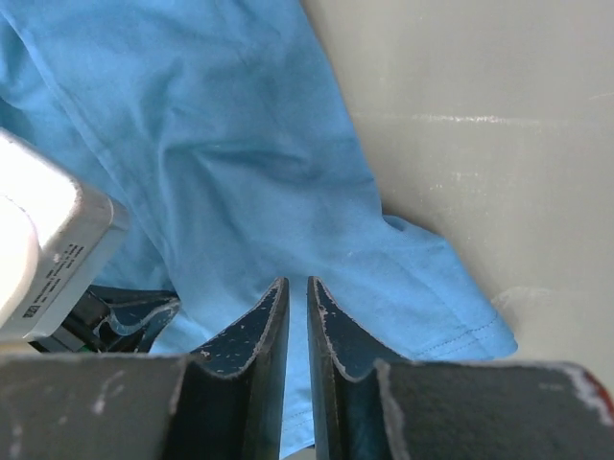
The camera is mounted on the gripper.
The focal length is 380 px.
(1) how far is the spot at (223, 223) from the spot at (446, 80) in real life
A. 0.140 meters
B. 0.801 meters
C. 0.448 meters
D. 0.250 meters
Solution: A
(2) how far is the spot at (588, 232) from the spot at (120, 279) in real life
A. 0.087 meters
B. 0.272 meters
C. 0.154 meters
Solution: B
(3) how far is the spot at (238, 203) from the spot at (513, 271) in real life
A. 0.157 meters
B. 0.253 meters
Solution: A
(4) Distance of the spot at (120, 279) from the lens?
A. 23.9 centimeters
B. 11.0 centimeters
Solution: A
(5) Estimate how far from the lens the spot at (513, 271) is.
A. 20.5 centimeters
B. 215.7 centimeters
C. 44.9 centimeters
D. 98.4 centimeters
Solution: A
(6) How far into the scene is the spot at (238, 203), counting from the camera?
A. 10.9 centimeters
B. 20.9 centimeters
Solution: B
